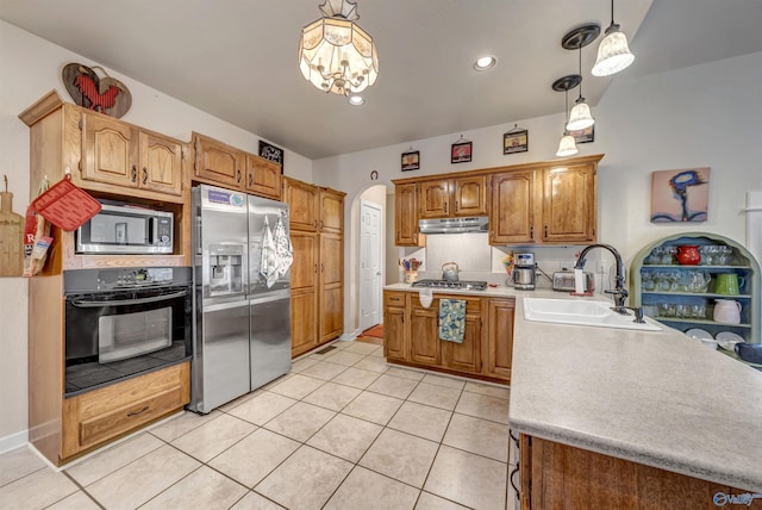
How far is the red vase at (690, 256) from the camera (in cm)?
248.4
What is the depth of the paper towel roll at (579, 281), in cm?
265.8
